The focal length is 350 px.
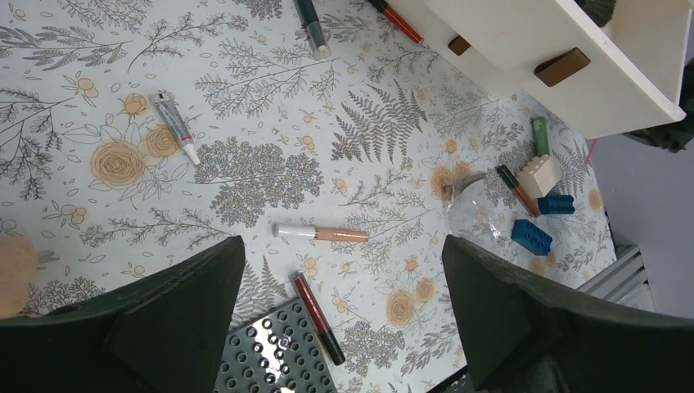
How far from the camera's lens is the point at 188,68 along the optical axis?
0.34m

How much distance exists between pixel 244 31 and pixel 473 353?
371 millimetres

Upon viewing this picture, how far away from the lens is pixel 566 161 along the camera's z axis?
612 millimetres

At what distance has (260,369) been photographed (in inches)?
12.88

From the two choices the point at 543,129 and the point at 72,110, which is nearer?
the point at 72,110

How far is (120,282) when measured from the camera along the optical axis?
11.49 inches

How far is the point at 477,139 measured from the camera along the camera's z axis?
1.681 ft

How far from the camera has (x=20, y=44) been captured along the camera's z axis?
279 mm

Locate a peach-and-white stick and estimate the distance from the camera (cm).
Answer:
[322,233], 36.9 cm

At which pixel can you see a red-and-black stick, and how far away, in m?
(312, 304), 0.357 m

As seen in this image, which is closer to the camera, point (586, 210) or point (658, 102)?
point (658, 102)

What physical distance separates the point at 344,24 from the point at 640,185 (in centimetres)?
63.9

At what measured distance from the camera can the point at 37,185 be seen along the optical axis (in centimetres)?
27.4

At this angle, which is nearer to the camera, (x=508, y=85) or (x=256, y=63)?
(x=256, y=63)

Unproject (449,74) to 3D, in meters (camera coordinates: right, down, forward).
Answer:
(0.144, -0.180, 0.501)

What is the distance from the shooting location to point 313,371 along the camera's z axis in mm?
350

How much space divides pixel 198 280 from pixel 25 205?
0.26 meters

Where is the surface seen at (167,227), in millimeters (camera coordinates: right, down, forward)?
(-162, 24, 313)

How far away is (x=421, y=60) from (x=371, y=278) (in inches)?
11.84
